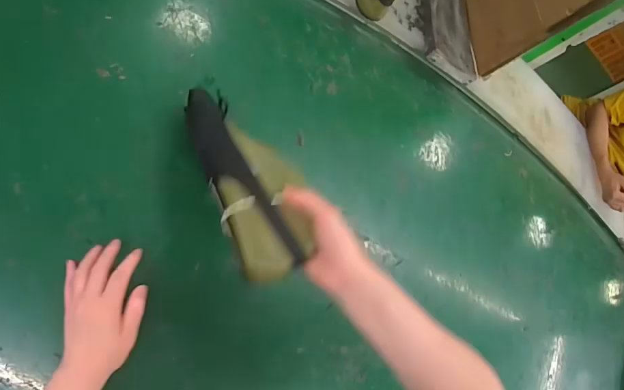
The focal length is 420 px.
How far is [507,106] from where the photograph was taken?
90.0cm

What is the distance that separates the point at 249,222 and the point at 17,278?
28.2 cm

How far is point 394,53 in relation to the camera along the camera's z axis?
31.72 inches

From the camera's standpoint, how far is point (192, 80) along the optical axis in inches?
22.59

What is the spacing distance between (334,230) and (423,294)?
1.114 ft

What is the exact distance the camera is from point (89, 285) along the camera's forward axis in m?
0.395

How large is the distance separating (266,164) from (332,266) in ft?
0.424

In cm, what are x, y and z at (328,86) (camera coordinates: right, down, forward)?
(3.2, -18.2, 69.2)

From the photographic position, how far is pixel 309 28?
71.8 centimetres

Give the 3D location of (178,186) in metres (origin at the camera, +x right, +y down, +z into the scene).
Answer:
(-0.172, -0.011, 0.524)

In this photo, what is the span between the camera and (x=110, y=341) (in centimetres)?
37.7

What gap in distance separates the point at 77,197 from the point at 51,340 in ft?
0.592

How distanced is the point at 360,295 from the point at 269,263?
0.326 feet

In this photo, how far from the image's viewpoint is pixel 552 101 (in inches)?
40.02

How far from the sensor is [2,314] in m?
0.369

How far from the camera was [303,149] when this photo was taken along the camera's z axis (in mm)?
638

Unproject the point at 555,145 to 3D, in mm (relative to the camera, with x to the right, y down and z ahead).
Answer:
(670, -137, 990)
